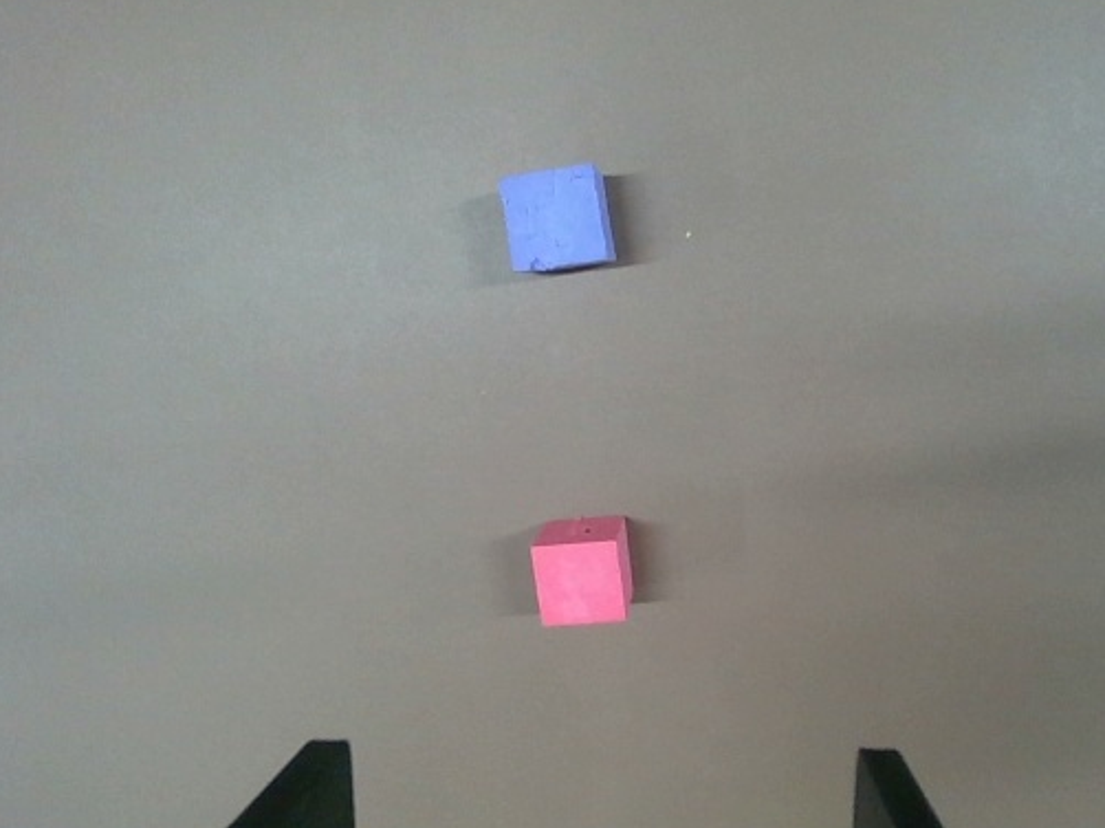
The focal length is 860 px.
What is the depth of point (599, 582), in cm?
58.8
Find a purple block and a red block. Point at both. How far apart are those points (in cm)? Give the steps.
Purple block: at (555, 210), depth ~ 53.5 cm
Red block: at (580, 553), depth ~ 58.3 cm
Offset across the image ~ 22.0 cm
Depth offset = 58.3 - 53.5 = 4.8 cm
Distance = sqrt(offset across the image**2 + depth offset**2) = sqrt(22.0**2 + 4.8**2) = 22.5 cm
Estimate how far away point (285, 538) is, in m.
0.652
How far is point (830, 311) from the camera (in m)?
0.596
